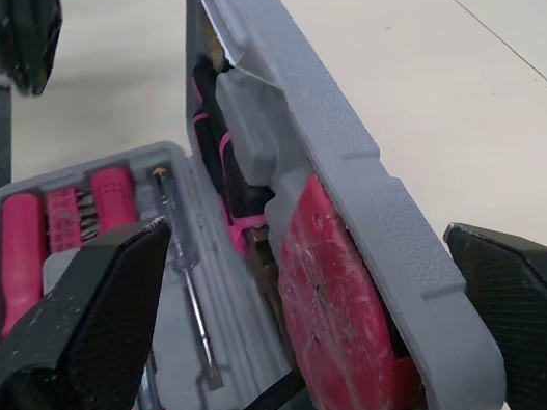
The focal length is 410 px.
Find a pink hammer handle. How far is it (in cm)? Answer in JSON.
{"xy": [24, 233], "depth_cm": 23.4}
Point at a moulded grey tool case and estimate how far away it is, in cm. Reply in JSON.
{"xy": [264, 48], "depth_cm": 10.5}
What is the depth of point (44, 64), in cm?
17.8
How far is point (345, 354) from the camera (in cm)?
8.5
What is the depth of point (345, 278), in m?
0.079
